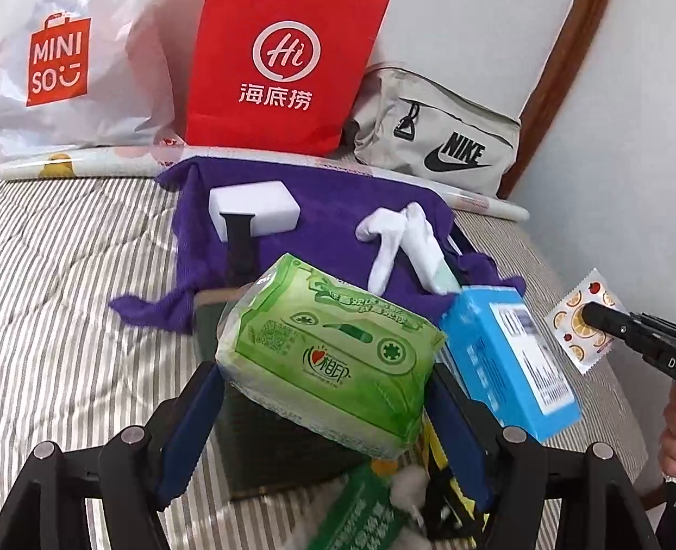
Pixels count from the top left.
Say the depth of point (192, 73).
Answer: roughly 13.1 inches
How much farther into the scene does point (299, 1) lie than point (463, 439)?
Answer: roughly 8.7 inches
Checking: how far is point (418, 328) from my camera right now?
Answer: roughly 4.6 inches
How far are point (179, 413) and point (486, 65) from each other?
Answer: roughly 29.8 inches
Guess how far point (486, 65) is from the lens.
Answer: roughly 21.5 inches
